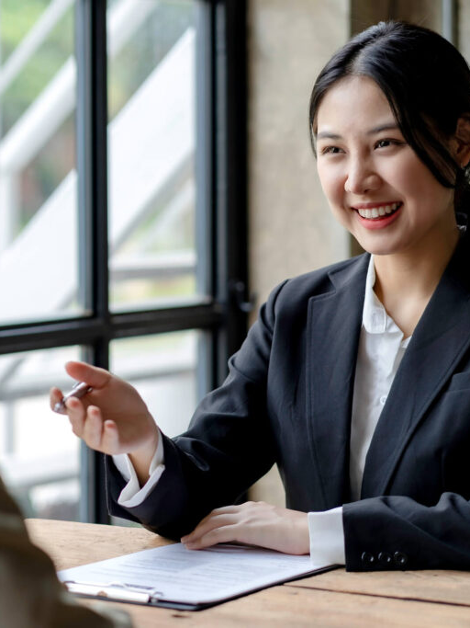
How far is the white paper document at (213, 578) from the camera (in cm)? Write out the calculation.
Endpoints: (60, 571), (298, 579)
Physical size ~ 23.6 cm
Apparent size = sqrt((298 - 60)**2 + (579 - 571)**2) = 238 px
Focal length ~ 2980 px
Distance = focal length * physical size / apparent size = 2980 * 23.6 / 238 = 295.5 cm
